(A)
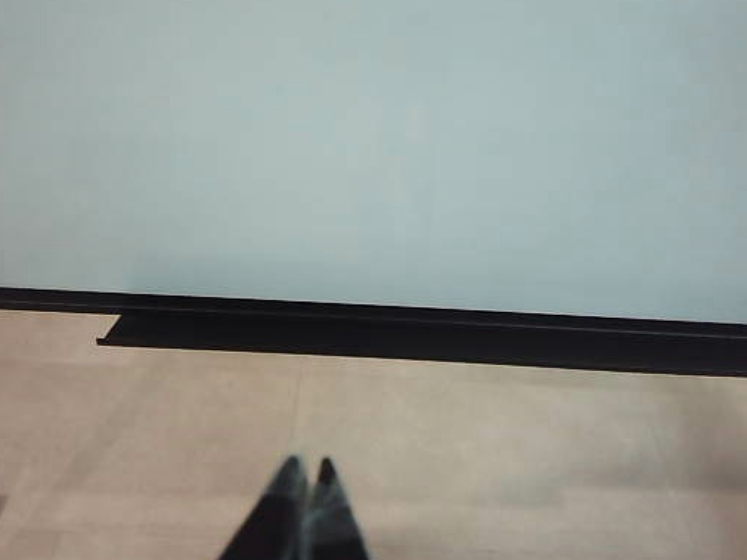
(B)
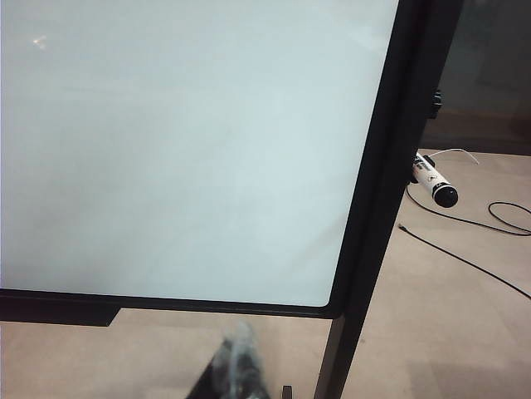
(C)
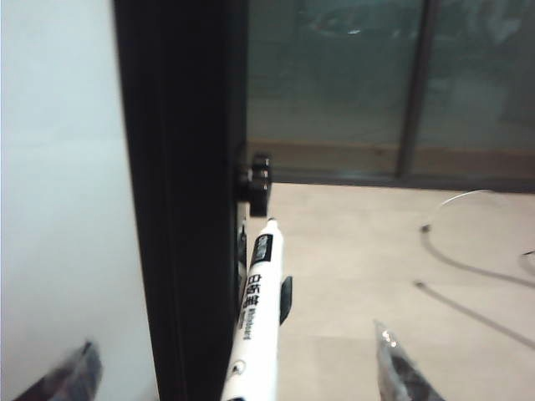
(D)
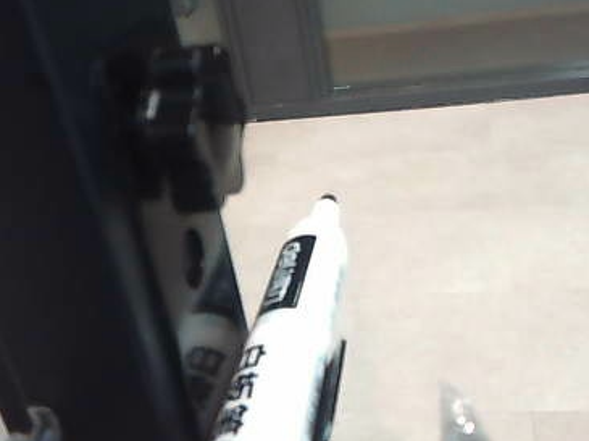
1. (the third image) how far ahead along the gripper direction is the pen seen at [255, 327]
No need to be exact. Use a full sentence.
Ignoring sideways offset, the pen seen at [255, 327] is ahead of the fingertips along the tool axis by 1 inch.
